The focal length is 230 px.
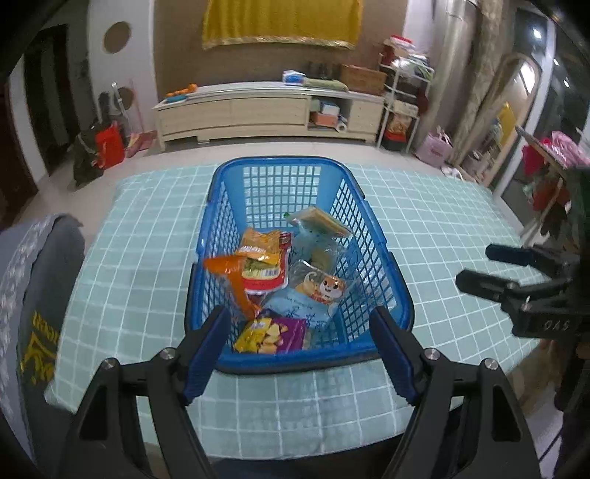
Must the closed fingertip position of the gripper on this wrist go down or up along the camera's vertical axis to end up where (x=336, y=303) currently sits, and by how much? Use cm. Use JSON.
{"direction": "down", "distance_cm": 2.8}

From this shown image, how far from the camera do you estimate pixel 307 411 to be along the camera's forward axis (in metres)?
0.221

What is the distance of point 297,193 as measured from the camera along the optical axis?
336 millimetres

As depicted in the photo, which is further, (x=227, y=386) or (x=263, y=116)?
(x=263, y=116)

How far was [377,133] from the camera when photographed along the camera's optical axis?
159.6cm

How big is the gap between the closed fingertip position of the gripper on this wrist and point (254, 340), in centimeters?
12.3

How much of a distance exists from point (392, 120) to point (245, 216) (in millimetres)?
1669

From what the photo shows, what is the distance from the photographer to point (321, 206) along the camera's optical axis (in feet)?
1.142

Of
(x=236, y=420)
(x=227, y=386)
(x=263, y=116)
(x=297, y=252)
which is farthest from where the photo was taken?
(x=263, y=116)

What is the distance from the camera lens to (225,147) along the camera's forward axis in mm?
1425

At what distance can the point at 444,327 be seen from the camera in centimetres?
29.9

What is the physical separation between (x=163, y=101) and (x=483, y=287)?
1.929 meters

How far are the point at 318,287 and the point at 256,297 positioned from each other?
75 millimetres

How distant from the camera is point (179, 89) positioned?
4.310ft

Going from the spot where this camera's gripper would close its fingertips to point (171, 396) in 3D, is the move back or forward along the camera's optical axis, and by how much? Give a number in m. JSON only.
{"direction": "back", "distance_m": 0.080}

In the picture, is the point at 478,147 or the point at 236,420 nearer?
the point at 236,420

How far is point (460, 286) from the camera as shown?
13.7 cm

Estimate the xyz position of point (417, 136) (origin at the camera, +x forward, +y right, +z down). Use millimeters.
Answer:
(1564, 1017, -947)

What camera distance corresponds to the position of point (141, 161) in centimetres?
131.1

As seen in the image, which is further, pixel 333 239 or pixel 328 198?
pixel 328 198

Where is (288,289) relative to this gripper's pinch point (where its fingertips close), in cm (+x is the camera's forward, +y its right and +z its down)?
(13.4, -1.1, 1.6)

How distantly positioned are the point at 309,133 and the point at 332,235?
1.519 meters

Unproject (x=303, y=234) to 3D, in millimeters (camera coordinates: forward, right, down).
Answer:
(286, 6, -16)

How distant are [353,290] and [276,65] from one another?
5.979 feet

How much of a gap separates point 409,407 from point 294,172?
37.0 centimetres

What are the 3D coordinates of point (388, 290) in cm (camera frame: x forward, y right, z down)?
(20.0, 8.5, 4.1)

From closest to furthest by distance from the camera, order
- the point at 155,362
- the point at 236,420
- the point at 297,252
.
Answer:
the point at 155,362
the point at 236,420
the point at 297,252
